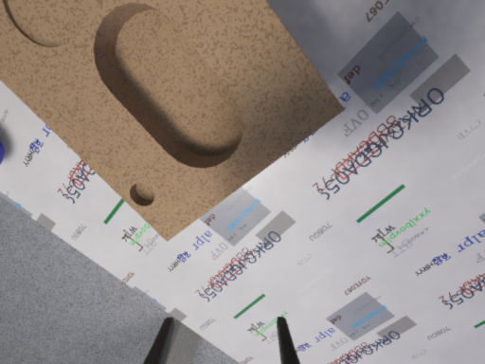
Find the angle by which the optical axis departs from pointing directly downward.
Approximately 24°
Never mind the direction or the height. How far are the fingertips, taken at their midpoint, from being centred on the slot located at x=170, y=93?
Approximately 0.099 m
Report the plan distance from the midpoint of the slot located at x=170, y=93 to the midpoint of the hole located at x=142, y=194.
Approximately 0.070 m
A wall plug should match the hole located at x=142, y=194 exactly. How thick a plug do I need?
Approximately 0.017 m
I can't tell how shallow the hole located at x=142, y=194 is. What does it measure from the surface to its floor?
Approximately 0.009 m
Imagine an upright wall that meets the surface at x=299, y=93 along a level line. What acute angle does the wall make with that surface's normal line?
Approximately 0°
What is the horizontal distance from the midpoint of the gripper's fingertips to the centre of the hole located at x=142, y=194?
Approximately 0.072 m
